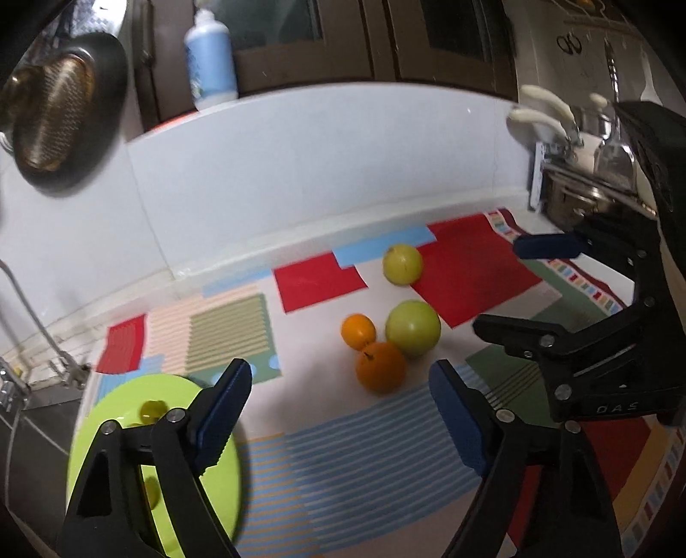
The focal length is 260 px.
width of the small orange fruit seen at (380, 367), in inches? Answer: That'd be about 1.6 inches.
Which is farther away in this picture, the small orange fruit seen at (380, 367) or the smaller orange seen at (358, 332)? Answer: It's the smaller orange.
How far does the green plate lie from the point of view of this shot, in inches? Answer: Roughly 7.9 inches from the viewpoint.
